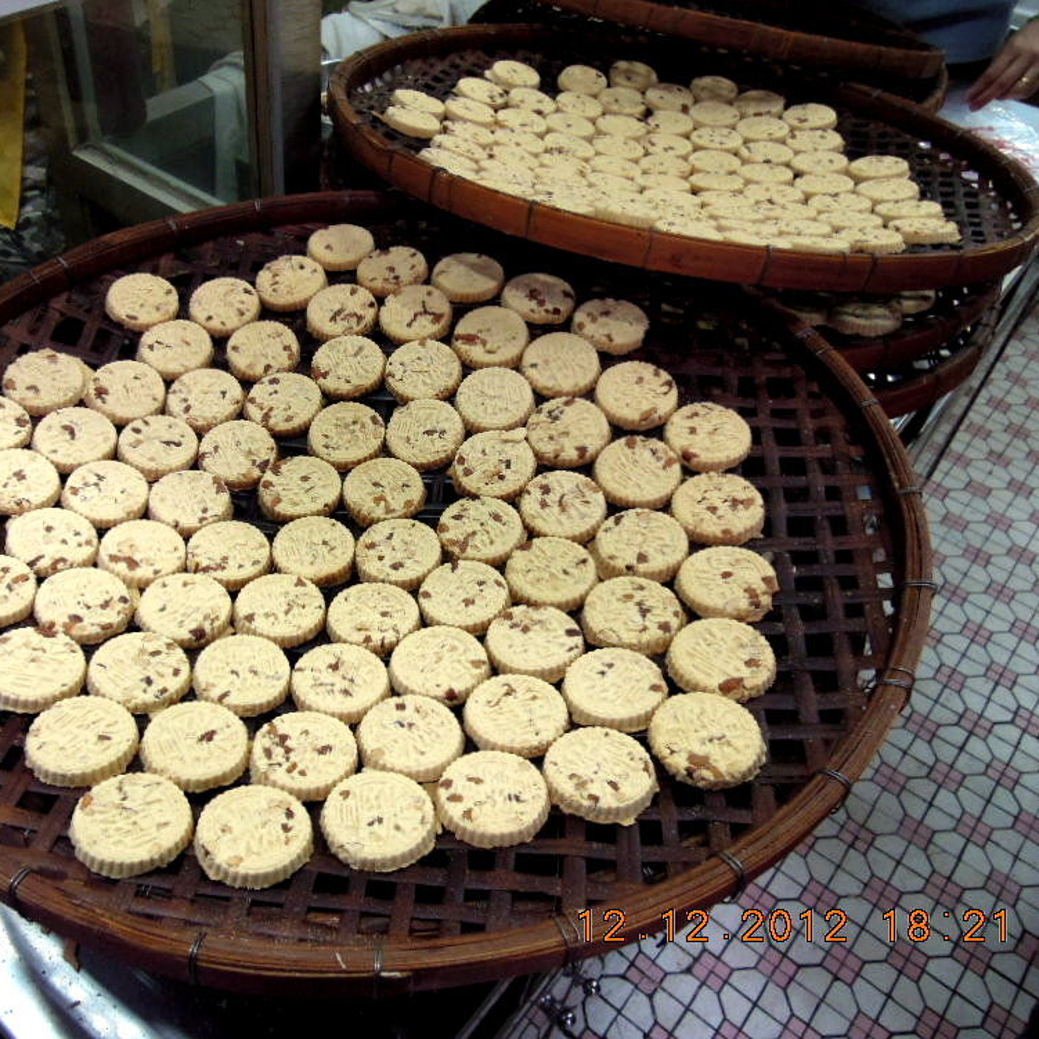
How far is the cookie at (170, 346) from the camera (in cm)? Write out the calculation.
Opposite edges: (137, 349), (214, 349)
Real span ≈ 5.8 cm
Span in pixels = 214 − 137 = 77 px
Focal length ≈ 980 px
Distance = focal length × real span ÷ span in pixels = 980 × 5.8 ÷ 77 = 73.8 cm
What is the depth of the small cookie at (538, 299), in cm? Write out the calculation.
Opposite edges: (500, 299), (575, 299)
Real span ≈ 6.0 cm
Span in pixels = 575 − 500 = 75 px
Distance = focal length × real span ÷ span in pixels = 980 × 6.0 ÷ 75 = 78.4 cm
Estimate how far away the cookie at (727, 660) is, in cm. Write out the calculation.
Opposite edges: (665, 662), (776, 662)
Real span ≈ 6.1 cm
Span in pixels = 776 − 665 = 111 px
Distance = focal length × real span ÷ span in pixels = 980 × 6.1 ÷ 111 = 53.9 cm
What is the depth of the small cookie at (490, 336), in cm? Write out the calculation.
Opposite edges: (451, 336), (529, 336)
Real span ≈ 5.9 cm
Span in pixels = 529 − 451 = 78 px
Distance = focal length × real span ÷ span in pixels = 980 × 5.9 ÷ 78 = 74.1 cm
